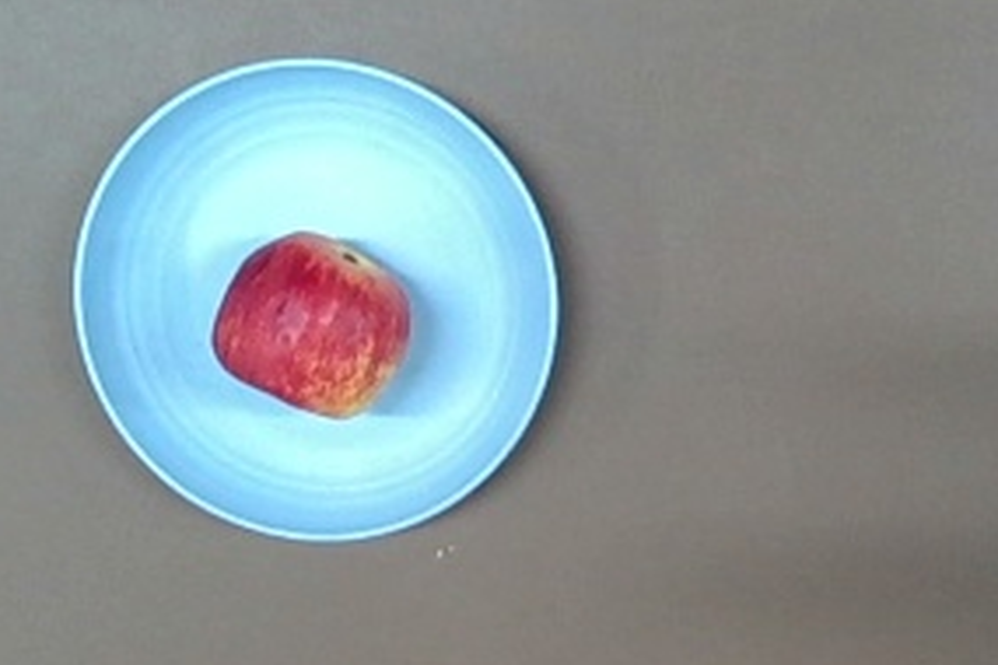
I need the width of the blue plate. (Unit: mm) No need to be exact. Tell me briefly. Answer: That'd be about 199 millimetres.
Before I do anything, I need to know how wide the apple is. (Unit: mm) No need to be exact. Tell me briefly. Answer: I'd estimate 70 millimetres.
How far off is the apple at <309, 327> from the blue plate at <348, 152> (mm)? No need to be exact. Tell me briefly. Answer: Roughly 92 millimetres.
